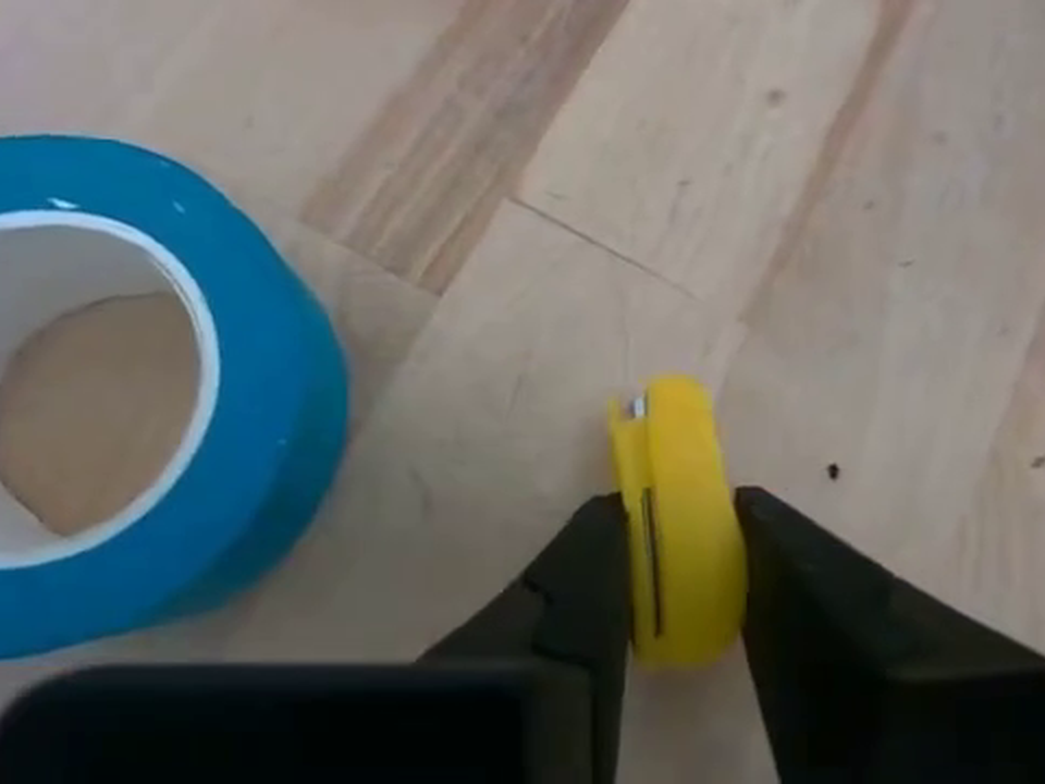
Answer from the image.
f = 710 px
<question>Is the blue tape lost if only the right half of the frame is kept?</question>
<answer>Yes</answer>
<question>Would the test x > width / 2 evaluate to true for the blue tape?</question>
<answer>No</answer>
